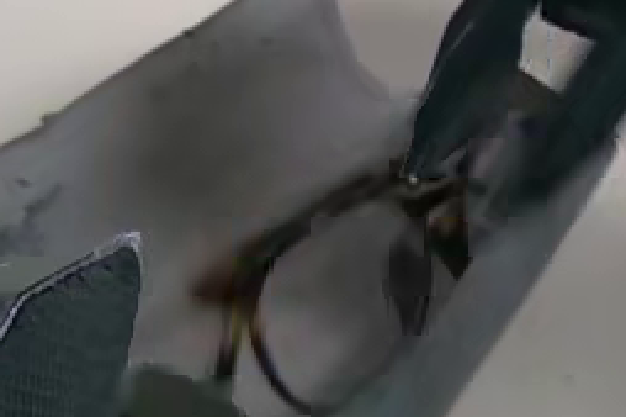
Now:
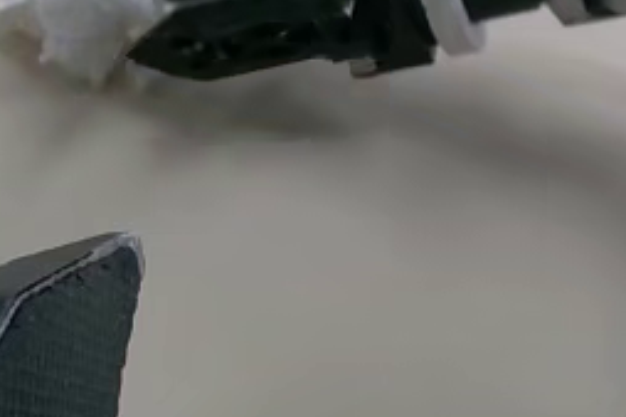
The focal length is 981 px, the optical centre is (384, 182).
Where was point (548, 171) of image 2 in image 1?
out of view
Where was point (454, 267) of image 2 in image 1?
out of view
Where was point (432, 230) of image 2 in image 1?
out of view
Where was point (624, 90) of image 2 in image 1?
out of view
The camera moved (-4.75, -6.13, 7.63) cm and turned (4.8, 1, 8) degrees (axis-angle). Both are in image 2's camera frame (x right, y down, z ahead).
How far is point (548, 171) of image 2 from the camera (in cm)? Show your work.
Match in image 1: out of view, so can't triangulate
Depth by eye ≈ 33.0 cm
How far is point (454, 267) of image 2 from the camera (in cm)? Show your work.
Match in image 1: out of view, so can't triangulate
Depth by eye ≈ 28.7 cm
